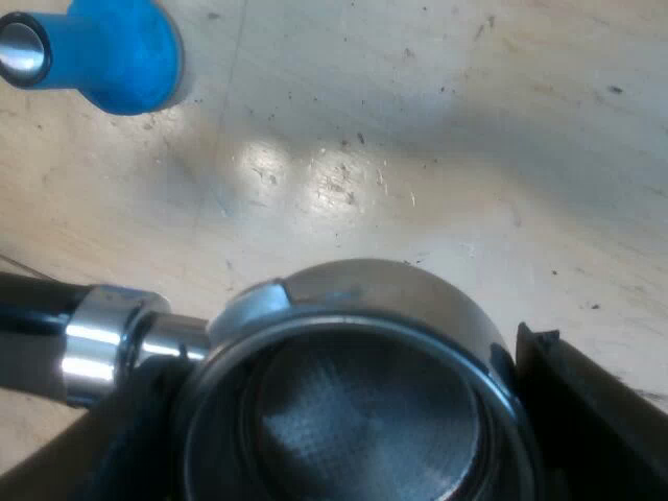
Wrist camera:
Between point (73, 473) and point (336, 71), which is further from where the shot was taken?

point (336, 71)

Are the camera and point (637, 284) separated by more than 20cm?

yes

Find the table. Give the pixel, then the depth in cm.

(438, 137), 25.4cm

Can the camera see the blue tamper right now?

yes

